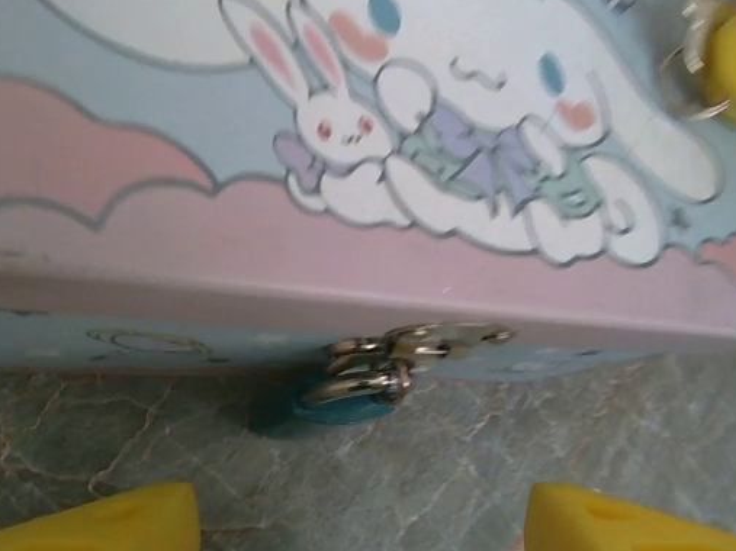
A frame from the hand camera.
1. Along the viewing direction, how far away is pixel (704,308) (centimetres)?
10.7
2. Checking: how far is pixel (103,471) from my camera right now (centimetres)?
11.4
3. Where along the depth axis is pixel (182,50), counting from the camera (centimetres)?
6.7
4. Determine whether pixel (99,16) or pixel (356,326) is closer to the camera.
pixel (99,16)
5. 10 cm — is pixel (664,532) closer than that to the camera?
Yes
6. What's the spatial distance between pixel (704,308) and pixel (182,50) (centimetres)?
9.9
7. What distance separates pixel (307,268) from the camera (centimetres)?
6.8
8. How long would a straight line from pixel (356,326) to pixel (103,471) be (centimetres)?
6.9
